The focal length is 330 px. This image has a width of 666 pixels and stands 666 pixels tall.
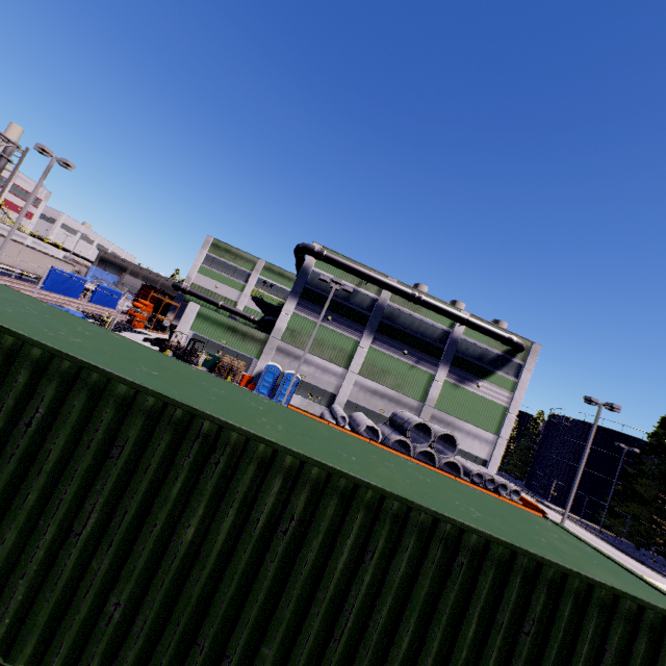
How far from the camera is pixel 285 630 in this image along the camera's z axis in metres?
2.70

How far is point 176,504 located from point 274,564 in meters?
0.94

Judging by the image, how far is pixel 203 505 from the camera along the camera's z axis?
2.73 meters

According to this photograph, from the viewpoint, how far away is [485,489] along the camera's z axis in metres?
22.5

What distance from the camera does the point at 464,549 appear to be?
2832mm

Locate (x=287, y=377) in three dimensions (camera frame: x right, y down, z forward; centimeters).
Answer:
(-395, 386, 2908)

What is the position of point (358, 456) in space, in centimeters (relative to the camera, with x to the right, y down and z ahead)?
(28, 137, 369)

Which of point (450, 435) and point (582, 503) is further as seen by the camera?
point (582, 503)

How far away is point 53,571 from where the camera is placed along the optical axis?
102 inches

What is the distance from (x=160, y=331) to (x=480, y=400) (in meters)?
39.2

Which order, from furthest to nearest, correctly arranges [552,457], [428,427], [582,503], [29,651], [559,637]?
[552,457], [582,503], [428,427], [559,637], [29,651]

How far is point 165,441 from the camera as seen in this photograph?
275 centimetres

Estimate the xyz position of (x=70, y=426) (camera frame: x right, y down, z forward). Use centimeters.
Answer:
(-213, 76, 270)

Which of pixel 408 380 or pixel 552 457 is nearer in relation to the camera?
pixel 408 380

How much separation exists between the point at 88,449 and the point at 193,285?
48188 millimetres

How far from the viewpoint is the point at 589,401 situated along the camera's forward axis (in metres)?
24.2

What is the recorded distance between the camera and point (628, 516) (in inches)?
1438

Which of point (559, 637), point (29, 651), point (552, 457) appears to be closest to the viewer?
point (29, 651)

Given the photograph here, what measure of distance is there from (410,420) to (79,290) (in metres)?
29.6

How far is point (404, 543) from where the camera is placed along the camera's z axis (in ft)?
9.18

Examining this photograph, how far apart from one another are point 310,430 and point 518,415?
2830 inches

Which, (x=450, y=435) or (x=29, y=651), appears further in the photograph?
(x=450, y=435)

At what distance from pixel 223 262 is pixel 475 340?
34.9 meters
